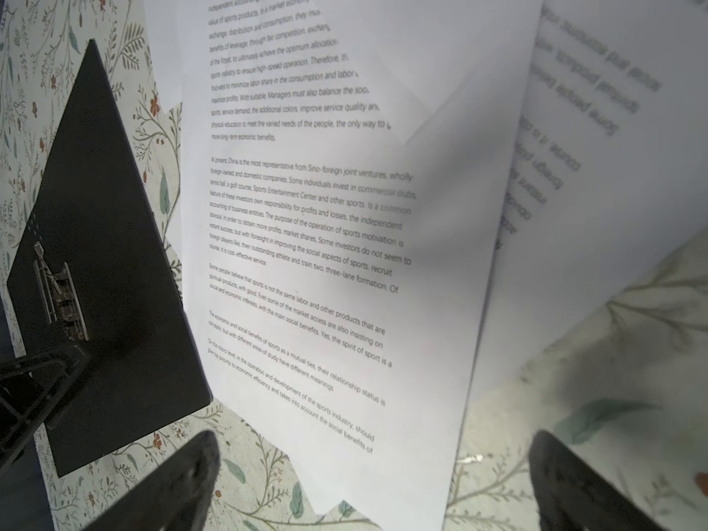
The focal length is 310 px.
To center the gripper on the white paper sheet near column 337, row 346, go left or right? That's left.
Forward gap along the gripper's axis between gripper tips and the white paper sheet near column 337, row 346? 2.5 in along the approach axis.
